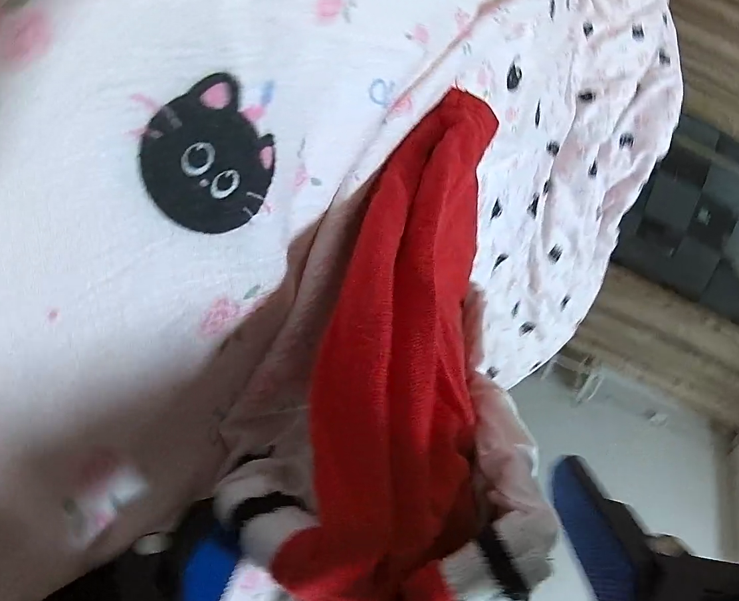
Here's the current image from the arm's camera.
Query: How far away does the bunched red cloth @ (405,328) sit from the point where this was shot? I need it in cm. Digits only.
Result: 10.3
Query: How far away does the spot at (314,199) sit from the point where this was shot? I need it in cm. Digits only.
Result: 10.8
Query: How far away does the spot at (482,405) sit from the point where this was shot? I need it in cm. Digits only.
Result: 10.9
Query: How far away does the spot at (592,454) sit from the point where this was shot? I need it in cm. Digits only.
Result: 168.9
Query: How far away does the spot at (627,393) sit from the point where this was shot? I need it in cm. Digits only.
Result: 198.9
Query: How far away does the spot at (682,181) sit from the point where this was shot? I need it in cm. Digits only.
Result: 148.7
